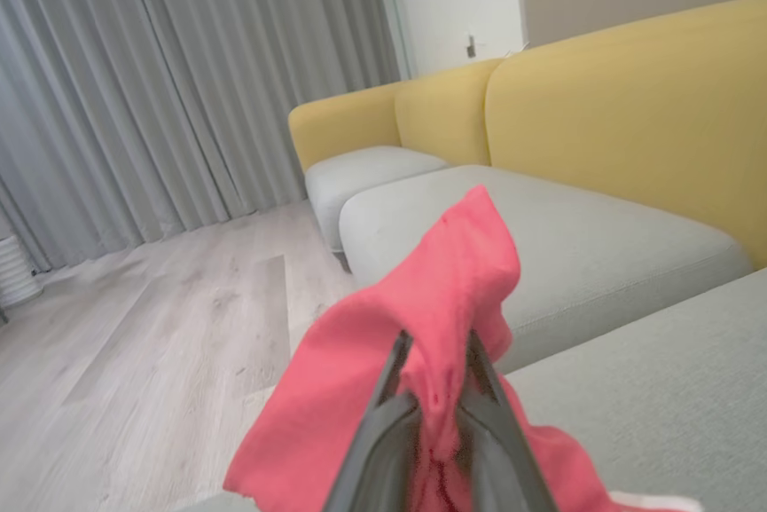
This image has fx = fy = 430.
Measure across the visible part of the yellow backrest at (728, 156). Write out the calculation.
Real size ≈ 44.8 cm
Edges: (698, 9), (748, 252)
Apparent size = √((748 - 698)² + (252 - 9)²) = 248 px
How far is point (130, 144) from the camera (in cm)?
294.0
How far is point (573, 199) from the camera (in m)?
0.938
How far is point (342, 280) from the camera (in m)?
1.745
